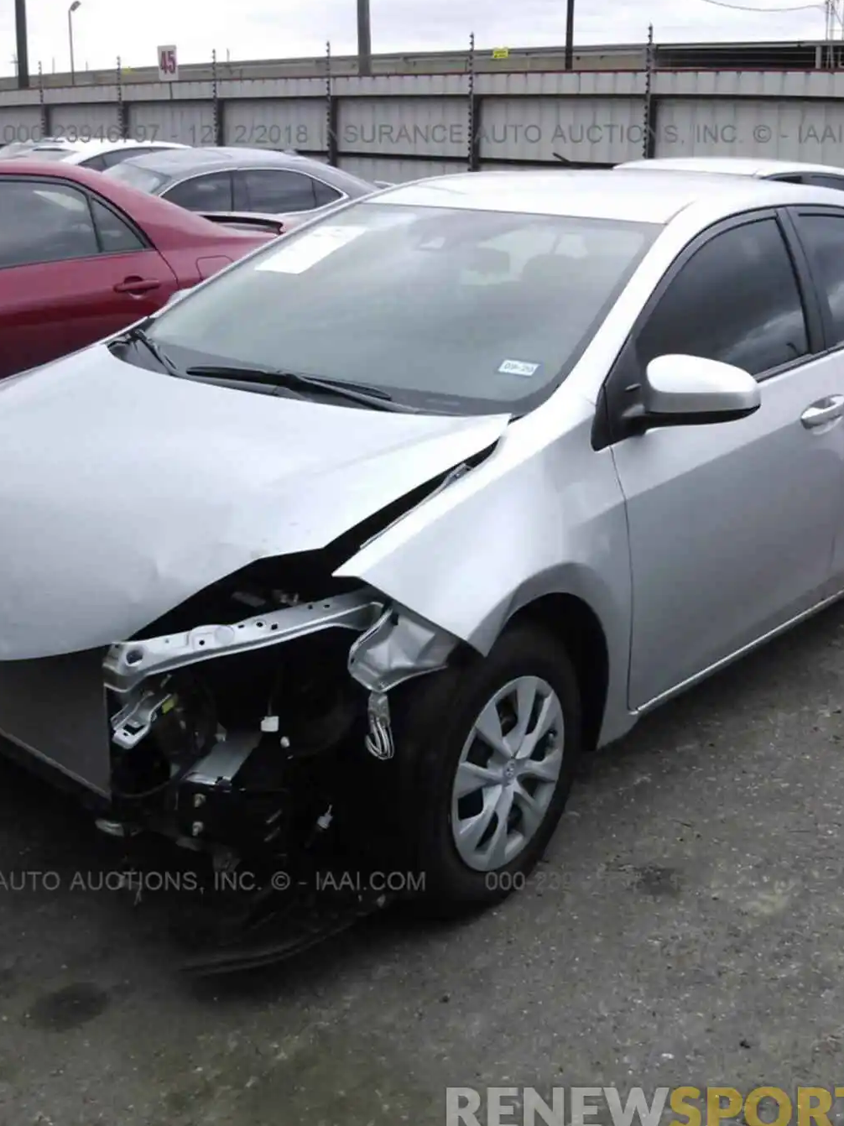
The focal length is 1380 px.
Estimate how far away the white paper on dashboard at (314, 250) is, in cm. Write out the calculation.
Endpoints: (260, 267), (367, 228)
Actual span ≈ 35.9 cm
Apparent span = √((367 - 260)² + (267 - 228)²) = 114 px
Depth = focal length × actual span / apparent span = 1380 × 35.9 / 114 = 434.6 cm
